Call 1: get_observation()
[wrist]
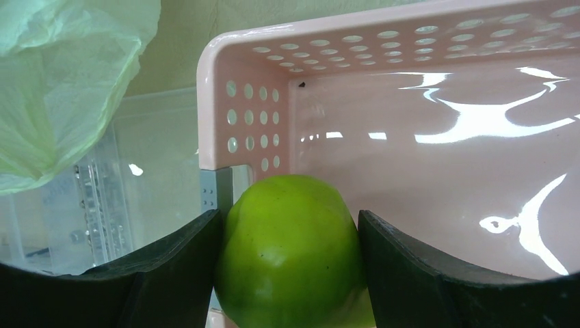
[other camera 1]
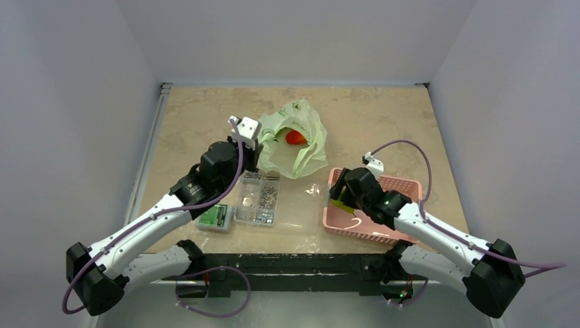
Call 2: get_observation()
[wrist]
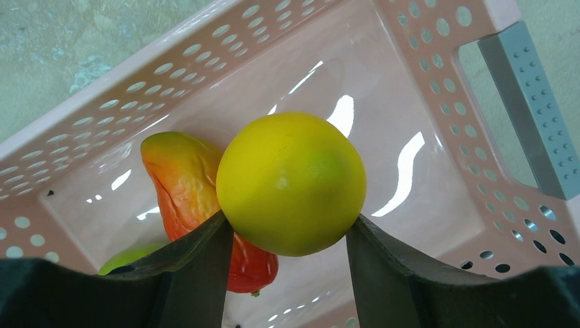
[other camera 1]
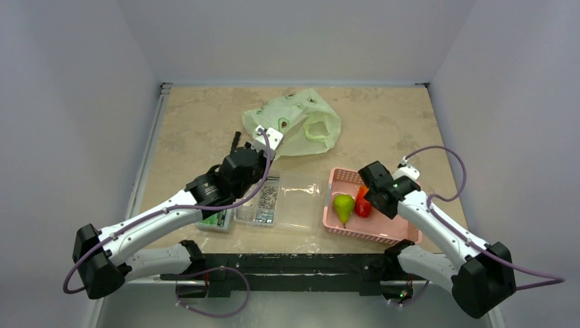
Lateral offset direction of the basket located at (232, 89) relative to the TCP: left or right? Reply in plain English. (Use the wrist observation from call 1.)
Left!
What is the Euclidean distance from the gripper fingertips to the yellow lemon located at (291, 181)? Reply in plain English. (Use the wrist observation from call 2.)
0.046 metres in a straight line.
